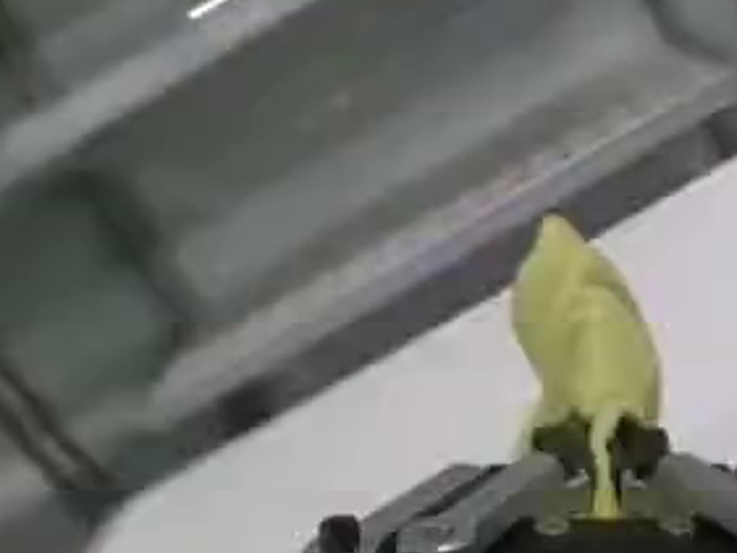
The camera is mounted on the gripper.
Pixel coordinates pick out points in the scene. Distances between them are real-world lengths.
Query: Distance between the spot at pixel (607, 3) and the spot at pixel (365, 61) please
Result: 399 mm
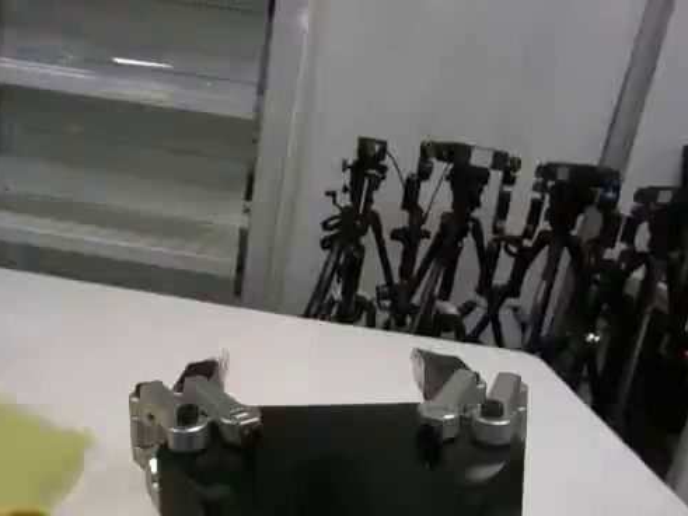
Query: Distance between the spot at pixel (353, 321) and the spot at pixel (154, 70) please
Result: 942 mm
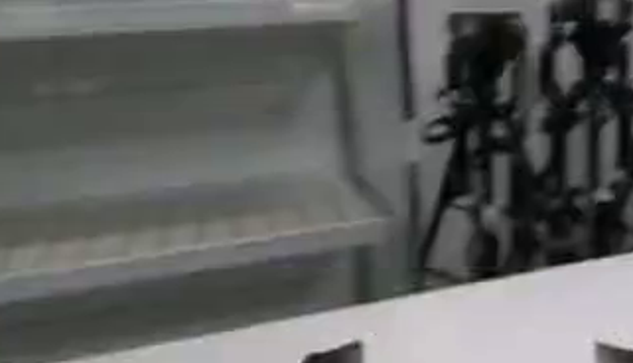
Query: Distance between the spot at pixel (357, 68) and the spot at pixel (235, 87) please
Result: 279 mm
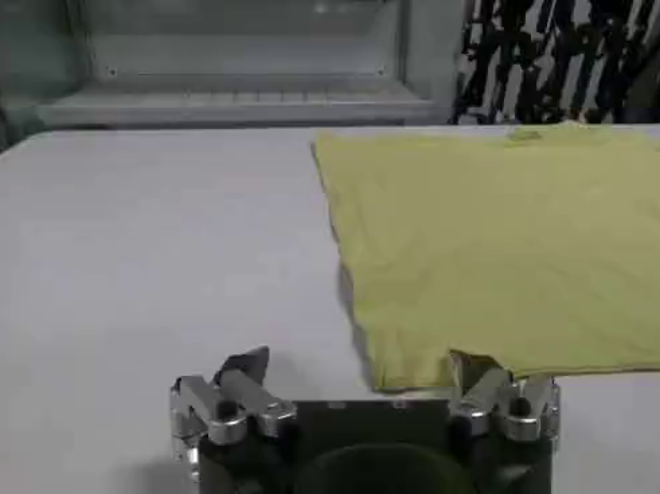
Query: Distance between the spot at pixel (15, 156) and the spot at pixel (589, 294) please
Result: 594 mm
